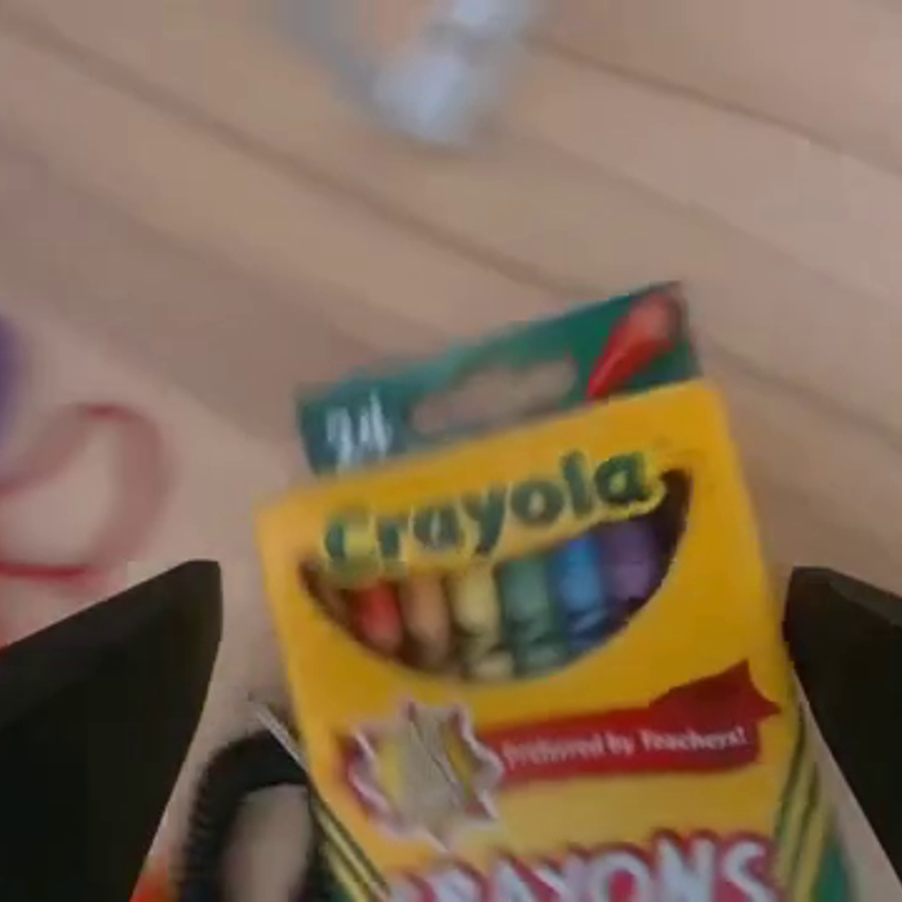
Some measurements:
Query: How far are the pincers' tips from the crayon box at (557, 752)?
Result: 23 millimeters
